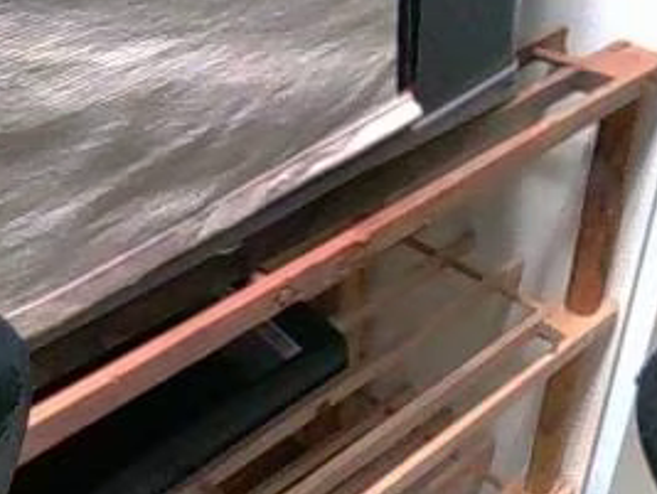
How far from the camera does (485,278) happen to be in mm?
721

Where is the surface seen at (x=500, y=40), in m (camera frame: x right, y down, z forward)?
(0.084, -0.101, 0.502)

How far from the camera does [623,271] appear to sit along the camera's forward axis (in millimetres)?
684

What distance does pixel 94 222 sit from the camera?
1.114 feet

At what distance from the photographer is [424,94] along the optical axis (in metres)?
0.46

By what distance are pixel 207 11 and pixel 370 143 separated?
4.64 inches

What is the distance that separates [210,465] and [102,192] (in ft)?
0.88

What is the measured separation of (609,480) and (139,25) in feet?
1.96

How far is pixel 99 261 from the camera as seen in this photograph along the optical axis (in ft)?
1.14

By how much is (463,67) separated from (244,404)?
0.22 m

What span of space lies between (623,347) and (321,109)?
39.4 cm

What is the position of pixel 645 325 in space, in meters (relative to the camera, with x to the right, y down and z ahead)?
(0.214, 0.054, 0.695)

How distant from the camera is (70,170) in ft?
1.06

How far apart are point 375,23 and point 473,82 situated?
0.10 m

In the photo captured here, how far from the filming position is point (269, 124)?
1.255 ft

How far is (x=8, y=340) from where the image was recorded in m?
0.10

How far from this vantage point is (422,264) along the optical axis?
71.9 cm

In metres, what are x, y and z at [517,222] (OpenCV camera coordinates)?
(0.133, -0.017, 0.722)
